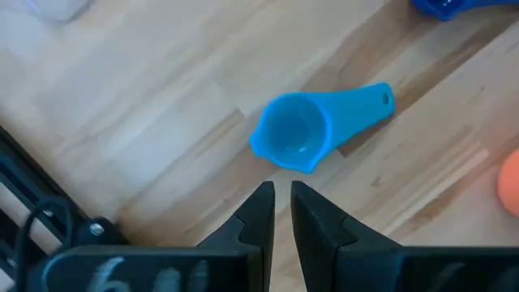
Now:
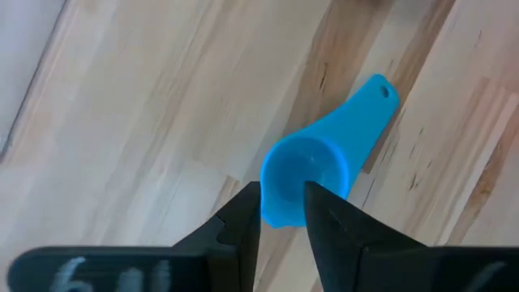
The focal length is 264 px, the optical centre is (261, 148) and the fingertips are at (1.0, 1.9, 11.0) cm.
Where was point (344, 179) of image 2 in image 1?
[322, 149]
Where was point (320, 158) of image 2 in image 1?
[314, 123]
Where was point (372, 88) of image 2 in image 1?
[378, 91]
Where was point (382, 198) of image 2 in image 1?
[346, 183]
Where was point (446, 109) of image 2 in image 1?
[428, 136]
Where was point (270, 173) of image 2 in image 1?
[271, 115]
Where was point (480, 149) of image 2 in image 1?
[439, 181]
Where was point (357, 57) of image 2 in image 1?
[376, 64]
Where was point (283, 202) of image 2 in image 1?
[271, 143]
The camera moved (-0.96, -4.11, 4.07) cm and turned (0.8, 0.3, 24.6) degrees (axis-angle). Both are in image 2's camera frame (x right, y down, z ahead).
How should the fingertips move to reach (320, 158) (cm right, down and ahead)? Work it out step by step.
Match in image 1: (314, 123)
Lens distortion: small
Corrected for the turn = (314, 123) rotated by (-0.8, -0.3, -24.6) degrees = (298, 107)
Parallax in y = 107 − 158 = -51 px
Pixels from centre = 107 − 148 = -41 px
Depth = (focal length × move down − pixels from centre × move ahead) ÷ parallax = (264 × (-4.11) − (-41) × 4.07) ÷ (-51) = (-1085.04 − (-166.87)) ÷ (-51) = -918.17 ÷ (-51) = 18.0 cm
Right of the camera = (x − centre x) × depth ÷ focal length = (320 − 261) × 18.0 ÷ 264 = 4.0 cm
Down from the camera = (y − centre y) × depth ÷ focal length = (158 − 148) × 18.0 ÷ 264 = 0.7 cm
Offset = (right, down, depth) − fingertips = (4.0, 0.7, 18.0) − (1.0, 1.9, 11.0) = (3.0, -1.2, 7.0) cm
Between the fingers? no
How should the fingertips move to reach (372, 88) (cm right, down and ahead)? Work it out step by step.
Match in image 1: (378, 91)
Lens distortion: small
Corrected for the turn = (378, 91) rotated by (-0.8, -0.3, -24.6) degrees = (343, 52)
Parallax in y = 52 − 88 = -36 px
Pixels from centre = 52 − 148 = -96 px
Depth = (focal length × move down − pixels from centre × move ahead) ÷ parallax = (264 × (-4.11) − (-96) × 4.07) ÷ (-36) = (-1085.04 − (-390.72)) ÷ (-36) = -694.32 ÷ (-36) = 19.3 cm
Right of the camera ≈ 8.3 cm
Down from the camera ≈ -4.5 cm
Offset = (right, down, depth) − fingertips = (8.3, -4.5, 19.3) − (1.0, 1.9, 11.0) = (7.3, -6.4, 8.3) cm
Between the fingers? no
